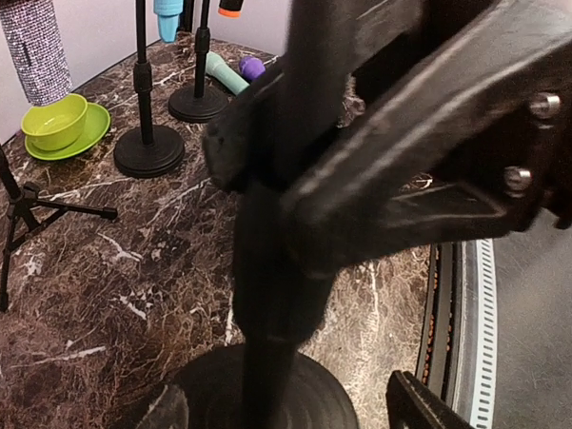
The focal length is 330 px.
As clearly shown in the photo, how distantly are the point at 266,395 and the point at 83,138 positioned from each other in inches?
19.54

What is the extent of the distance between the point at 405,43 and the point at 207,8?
439 mm

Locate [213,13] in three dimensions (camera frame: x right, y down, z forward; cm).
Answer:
(-20.3, -57.3, 79.6)

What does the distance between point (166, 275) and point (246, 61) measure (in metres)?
0.471

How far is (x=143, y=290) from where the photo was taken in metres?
0.325

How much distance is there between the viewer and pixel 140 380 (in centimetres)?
26.5

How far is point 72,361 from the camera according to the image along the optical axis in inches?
10.05

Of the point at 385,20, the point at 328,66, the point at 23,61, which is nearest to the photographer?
the point at 328,66

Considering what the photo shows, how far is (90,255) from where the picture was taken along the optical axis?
1.095ft

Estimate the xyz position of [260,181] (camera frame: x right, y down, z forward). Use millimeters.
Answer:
(-5, -7, 68)

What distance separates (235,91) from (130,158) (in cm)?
25.0

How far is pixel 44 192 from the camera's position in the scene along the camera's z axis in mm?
371

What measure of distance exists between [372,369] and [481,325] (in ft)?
0.602

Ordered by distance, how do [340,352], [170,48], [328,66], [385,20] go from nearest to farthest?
1. [328,66]
2. [385,20]
3. [340,352]
4. [170,48]

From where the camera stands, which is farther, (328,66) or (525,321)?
(525,321)

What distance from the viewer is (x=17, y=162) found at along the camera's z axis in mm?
390

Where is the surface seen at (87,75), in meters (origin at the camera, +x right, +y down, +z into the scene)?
(-0.425, -0.300, 0.568)

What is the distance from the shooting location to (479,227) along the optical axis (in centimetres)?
7.2

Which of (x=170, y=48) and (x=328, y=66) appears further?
(x=170, y=48)

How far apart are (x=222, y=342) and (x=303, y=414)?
179 millimetres

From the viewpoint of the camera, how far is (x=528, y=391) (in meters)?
0.318

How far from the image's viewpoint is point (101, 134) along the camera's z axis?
0.443m

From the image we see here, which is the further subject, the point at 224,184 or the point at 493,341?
the point at 493,341
